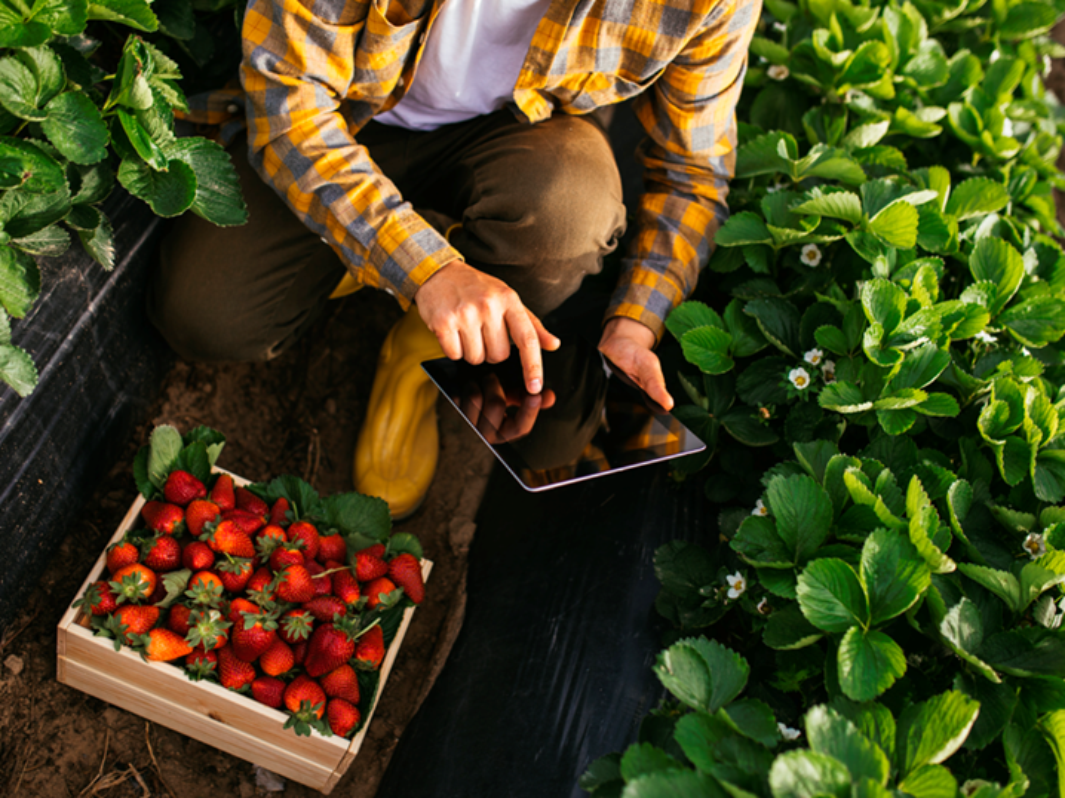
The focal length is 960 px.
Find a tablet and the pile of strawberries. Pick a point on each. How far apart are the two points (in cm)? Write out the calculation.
Tablet: at (561, 417), depth ≈ 95.2 cm
Pile of strawberries: at (254, 599), depth ≈ 89.1 cm
Difference in the image plane ≈ 33.1 cm
Depth difference = 95.2 - 89.1 = 6.1 cm
Straight-line distance = √(difference in the image plane² + depth difference²) = √(33.1² + 6.1²) = 33.7 cm
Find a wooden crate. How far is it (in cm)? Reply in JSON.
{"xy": [205, 699], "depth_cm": 89.7}
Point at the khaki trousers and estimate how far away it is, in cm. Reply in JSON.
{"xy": [445, 178], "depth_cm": 112.8}
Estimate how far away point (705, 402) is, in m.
0.998
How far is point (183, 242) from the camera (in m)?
1.024
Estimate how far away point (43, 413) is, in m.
0.917
